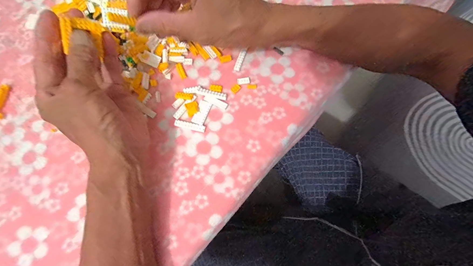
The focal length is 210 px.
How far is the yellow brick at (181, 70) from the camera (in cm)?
29.4
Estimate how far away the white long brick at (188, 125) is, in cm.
27.4
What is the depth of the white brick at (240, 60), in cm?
29.6
